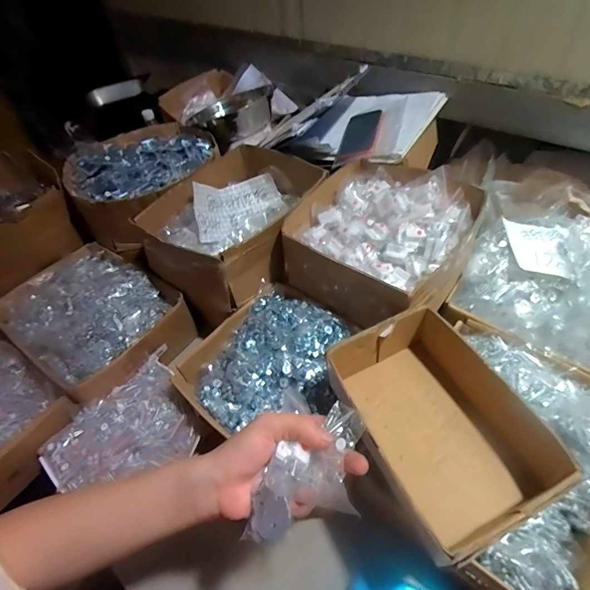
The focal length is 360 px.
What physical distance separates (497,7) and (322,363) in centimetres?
71.3

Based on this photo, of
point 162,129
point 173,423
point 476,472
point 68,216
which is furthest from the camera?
point 162,129

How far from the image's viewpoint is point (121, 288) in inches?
28.17

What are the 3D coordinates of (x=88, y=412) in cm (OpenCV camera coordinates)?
(-34.1, 19.5, 60.1)

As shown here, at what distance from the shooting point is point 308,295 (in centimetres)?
68.2

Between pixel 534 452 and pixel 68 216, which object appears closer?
pixel 534 452

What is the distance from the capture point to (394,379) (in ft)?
1.754

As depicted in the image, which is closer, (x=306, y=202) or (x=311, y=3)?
(x=306, y=202)

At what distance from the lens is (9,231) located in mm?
751

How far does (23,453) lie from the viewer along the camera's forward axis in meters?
0.567

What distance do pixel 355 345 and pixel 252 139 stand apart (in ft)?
2.221

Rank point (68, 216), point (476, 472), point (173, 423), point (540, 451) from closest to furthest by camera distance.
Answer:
point (540, 451)
point (476, 472)
point (173, 423)
point (68, 216)

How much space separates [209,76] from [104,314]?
2.714 ft

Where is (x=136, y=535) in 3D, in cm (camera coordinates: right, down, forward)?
(-14.2, 21.5, 32.5)

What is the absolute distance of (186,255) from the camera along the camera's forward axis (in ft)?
2.016

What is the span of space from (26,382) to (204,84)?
3.074 ft

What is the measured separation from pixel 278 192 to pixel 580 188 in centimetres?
62.7

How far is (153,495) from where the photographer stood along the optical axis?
326 mm

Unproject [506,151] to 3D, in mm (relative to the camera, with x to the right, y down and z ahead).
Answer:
(505, -343, 870)

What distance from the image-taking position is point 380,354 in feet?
1.784

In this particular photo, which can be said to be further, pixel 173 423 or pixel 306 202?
pixel 306 202

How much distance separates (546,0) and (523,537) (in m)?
0.809

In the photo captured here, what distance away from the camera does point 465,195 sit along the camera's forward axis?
0.660 meters
